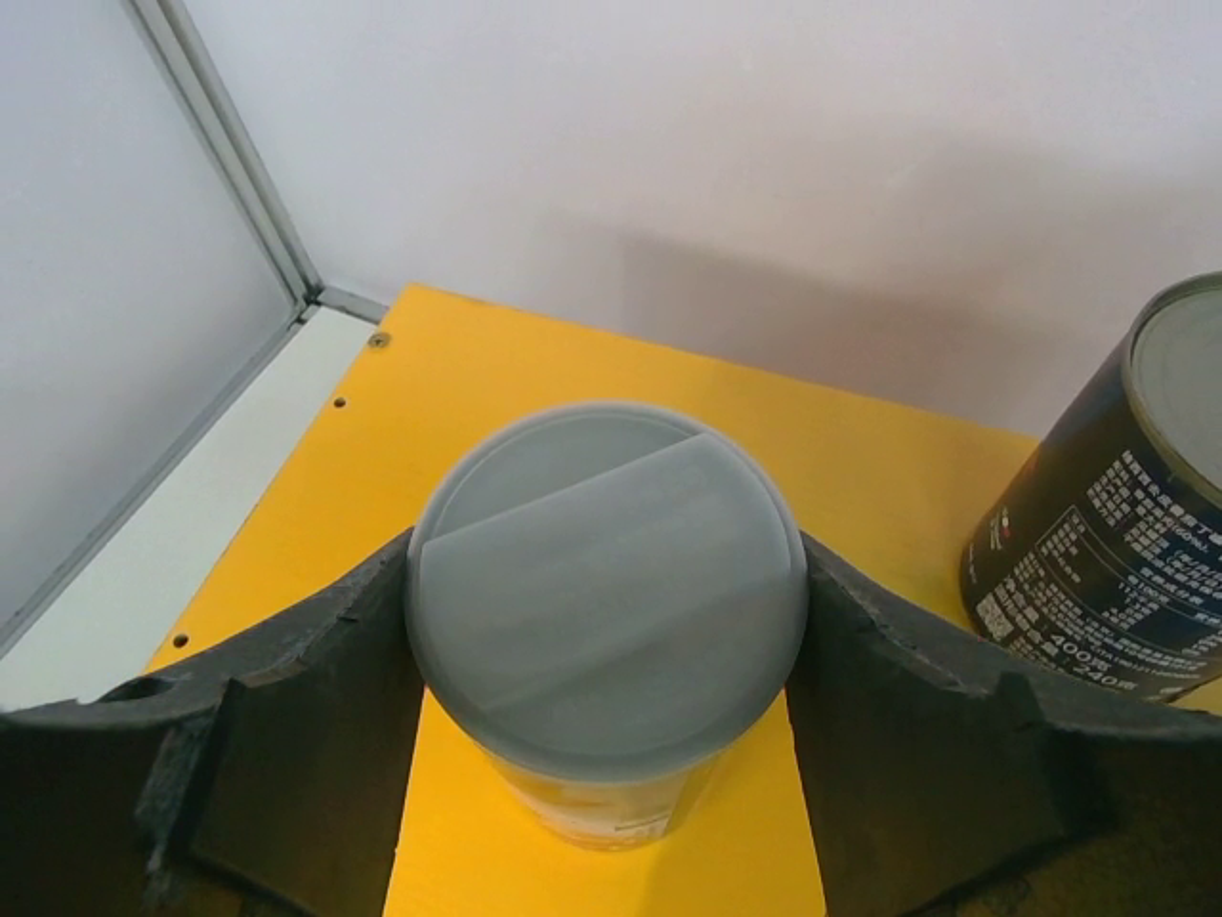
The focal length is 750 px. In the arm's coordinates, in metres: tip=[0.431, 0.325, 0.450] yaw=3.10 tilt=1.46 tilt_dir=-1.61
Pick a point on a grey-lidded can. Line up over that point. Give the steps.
Grey-lidded can: at (1093, 564)
Going straight down, the gripper lands at: (607, 542)
Gap right in the image ≈ 0.117 m
Gap up in the image ≈ 0.007 m, ignoring height (the point only appears below the landing spot because of the viewpoint)
Image right, in the arm's axes = (cos(yaw), sin(yaw)) = (cos(3.10), sin(3.10)) = (-0.999, 0.042)
Image up, in the arm's axes = (-sin(yaw), cos(yaw)) = (-0.042, -0.999)
Move = gap right × image right + gap up × image up = 0.117 × (-0.999, 0.042) + 0.007 × (-0.042, -0.999) = (-0.117, -0.002) m
Goal = tip + move = (0.431, 0.325) + (-0.117, -0.002) = (0.314, 0.323) m
Length of the move = √((-0.117)² + (-0.002)²) = 0.117 m
Lined up already (within 0.02 m)? 0.117 ≥ 0.02, so no
